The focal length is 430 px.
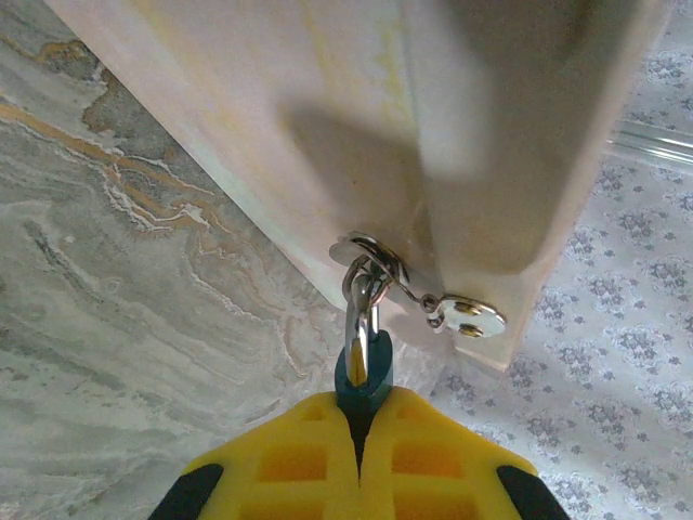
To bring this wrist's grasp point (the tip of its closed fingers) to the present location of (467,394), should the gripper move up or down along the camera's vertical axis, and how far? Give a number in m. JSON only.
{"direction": "down", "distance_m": 0.176}

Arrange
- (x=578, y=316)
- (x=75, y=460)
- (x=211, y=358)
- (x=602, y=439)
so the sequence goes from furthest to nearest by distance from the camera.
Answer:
(x=578, y=316) → (x=602, y=439) → (x=211, y=358) → (x=75, y=460)

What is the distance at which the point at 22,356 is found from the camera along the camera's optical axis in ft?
0.294

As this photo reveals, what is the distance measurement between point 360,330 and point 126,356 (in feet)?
0.227

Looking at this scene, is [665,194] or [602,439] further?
[665,194]

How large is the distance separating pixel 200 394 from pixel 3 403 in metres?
0.065

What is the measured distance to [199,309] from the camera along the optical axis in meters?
0.131

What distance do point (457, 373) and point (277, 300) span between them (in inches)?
22.63

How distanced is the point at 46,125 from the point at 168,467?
123 mm

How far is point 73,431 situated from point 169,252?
0.171 ft

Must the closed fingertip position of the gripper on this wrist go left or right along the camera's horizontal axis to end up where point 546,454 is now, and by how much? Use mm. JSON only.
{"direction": "right", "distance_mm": 281}

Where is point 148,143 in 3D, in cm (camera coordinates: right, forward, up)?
(-4.6, 9.5, 2.6)

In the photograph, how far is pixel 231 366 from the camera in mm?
158

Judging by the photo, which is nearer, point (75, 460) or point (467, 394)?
point (75, 460)

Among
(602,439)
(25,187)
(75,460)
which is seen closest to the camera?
(25,187)

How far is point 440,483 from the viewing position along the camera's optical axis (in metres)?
0.058

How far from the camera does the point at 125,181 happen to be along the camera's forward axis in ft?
0.308

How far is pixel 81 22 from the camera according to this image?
71 millimetres

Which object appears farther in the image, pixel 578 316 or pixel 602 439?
pixel 578 316

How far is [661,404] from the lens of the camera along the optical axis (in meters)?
0.584

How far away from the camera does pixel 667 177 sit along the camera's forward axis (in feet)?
2.171

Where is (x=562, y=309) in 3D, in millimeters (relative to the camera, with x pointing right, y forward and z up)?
(329, 659, -76)

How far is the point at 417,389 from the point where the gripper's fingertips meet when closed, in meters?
0.440

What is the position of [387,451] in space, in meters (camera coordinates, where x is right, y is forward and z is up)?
(0.006, 0.067, -0.030)

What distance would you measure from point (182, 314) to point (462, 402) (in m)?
0.621

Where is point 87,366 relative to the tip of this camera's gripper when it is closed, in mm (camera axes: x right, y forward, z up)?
(-67, 12, 9)

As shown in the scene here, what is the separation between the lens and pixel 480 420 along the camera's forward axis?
0.651 meters
